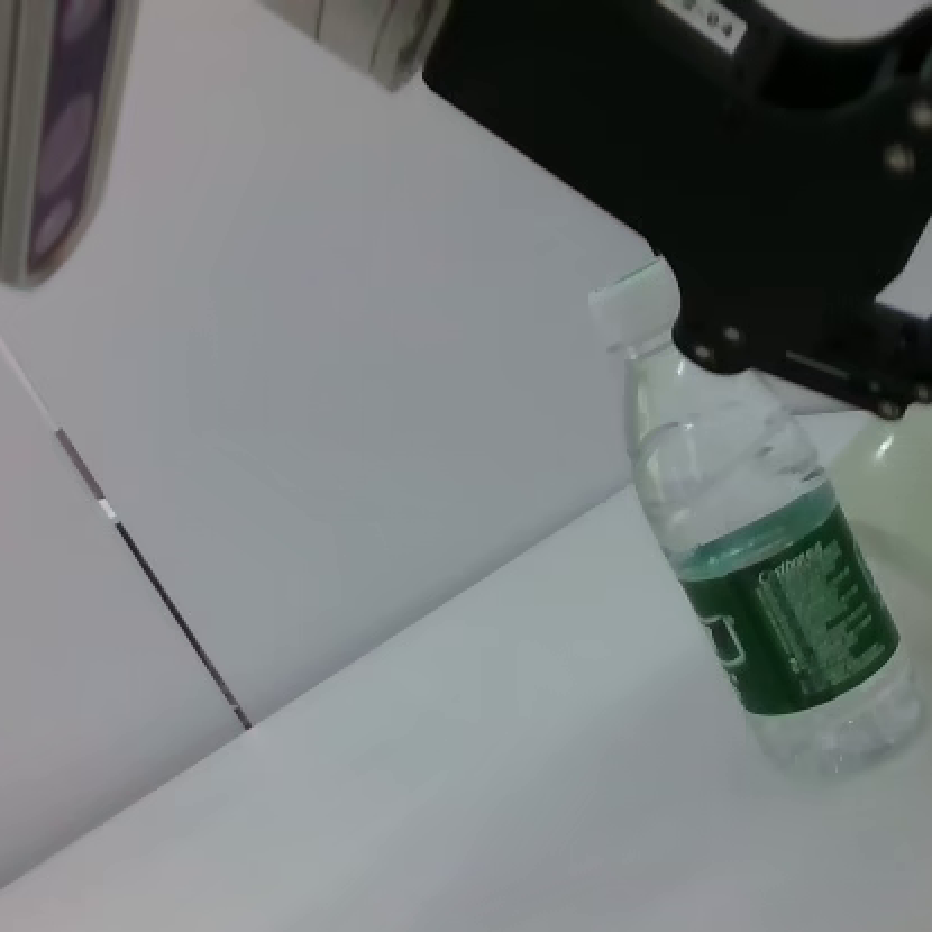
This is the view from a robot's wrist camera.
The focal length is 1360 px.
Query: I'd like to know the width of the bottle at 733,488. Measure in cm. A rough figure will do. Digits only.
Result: 6
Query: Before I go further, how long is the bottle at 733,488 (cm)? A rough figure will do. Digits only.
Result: 18
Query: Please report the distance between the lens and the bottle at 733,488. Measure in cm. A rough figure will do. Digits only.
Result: 43
